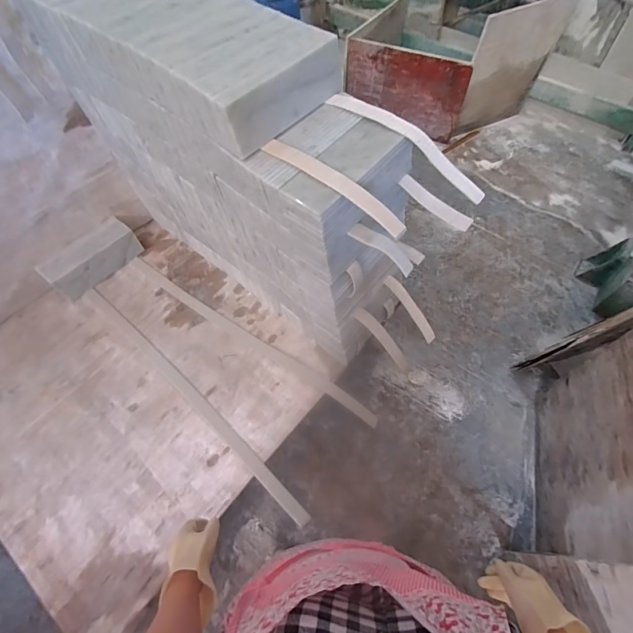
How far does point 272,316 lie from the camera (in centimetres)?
127.4

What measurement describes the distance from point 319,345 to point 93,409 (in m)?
0.70

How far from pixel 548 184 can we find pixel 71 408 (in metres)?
2.30

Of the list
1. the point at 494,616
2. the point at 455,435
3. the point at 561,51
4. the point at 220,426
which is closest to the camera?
the point at 494,616

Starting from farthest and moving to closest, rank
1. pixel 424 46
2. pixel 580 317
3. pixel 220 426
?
pixel 424 46, pixel 580 317, pixel 220 426

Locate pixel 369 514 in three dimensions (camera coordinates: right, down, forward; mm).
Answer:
(173, 635, 1180)

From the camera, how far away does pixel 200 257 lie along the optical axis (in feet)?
4.69

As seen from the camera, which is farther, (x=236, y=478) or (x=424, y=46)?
(x=424, y=46)

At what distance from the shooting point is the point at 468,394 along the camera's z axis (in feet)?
4.52

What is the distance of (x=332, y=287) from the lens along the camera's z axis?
2.767ft

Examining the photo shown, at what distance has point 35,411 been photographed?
3.742 feet

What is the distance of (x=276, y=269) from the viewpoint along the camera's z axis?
99.4 cm

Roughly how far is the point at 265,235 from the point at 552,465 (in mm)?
1106

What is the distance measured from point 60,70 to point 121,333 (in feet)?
2.53

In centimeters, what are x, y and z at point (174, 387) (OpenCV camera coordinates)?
(-43.2, 21.8, 115.7)

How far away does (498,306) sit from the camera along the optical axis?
1.56 meters

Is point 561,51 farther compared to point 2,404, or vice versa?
point 561,51

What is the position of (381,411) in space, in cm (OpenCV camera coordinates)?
(23.6, 34.2, 131.7)

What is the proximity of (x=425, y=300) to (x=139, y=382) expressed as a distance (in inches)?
44.23

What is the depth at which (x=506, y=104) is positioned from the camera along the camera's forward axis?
2.07 m

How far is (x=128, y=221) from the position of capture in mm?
1466

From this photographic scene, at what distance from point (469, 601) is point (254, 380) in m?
0.94

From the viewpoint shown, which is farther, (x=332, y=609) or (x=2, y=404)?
(x=2, y=404)
